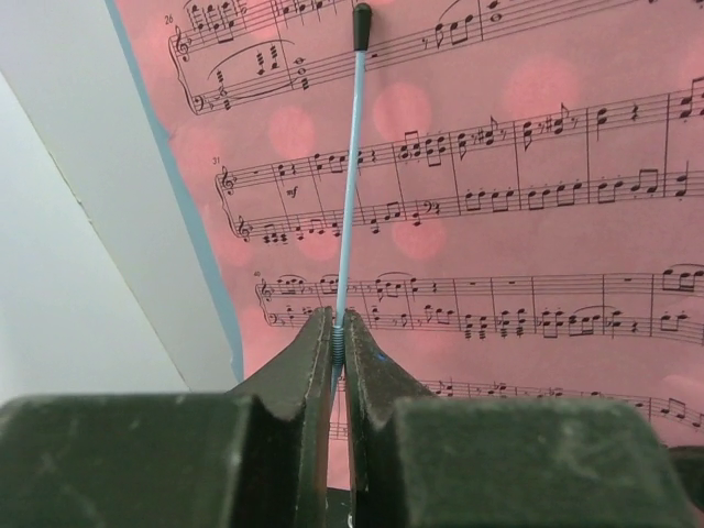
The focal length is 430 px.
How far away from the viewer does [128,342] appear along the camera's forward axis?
0.640m

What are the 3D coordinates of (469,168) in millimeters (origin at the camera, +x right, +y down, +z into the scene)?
(41, -32, 141)

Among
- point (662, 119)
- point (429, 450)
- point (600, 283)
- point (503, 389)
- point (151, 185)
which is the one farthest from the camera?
point (151, 185)

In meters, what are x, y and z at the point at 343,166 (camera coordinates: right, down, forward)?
(0.000, -0.036, 0.155)

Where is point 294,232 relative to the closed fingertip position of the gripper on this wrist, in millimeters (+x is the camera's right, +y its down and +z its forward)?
(-18, -32, 27)

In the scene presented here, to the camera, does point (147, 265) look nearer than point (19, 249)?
No

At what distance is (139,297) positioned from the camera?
0.682 metres

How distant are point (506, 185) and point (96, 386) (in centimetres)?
59.3

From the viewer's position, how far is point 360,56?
0.438ft

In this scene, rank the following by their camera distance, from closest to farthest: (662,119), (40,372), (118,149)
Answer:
1. (662,119)
2. (40,372)
3. (118,149)

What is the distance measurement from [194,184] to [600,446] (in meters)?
0.180

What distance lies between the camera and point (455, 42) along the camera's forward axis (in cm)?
12.6

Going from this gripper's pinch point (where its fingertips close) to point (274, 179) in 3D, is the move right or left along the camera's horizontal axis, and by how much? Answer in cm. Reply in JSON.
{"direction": "left", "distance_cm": 2.5}

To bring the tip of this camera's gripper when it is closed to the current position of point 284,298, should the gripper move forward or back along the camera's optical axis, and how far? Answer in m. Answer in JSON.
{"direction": "forward", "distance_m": 0.046}

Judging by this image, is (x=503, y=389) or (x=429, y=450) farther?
(x=503, y=389)

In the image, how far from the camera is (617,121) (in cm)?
12.0

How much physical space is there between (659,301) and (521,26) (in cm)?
9.6

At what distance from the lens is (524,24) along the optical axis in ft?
0.393

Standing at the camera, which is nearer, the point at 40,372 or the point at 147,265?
the point at 40,372

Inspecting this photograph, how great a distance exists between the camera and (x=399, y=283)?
16.9 cm

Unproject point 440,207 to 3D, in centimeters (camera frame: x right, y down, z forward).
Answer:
(3.4, -2.1, 15.1)

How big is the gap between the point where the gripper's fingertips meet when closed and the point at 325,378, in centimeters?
5.8

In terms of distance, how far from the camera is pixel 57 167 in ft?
1.856

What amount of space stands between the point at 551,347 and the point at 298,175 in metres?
0.113

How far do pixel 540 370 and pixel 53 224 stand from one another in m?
0.596

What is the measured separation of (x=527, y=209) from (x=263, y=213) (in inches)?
3.97

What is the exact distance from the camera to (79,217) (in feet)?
1.949
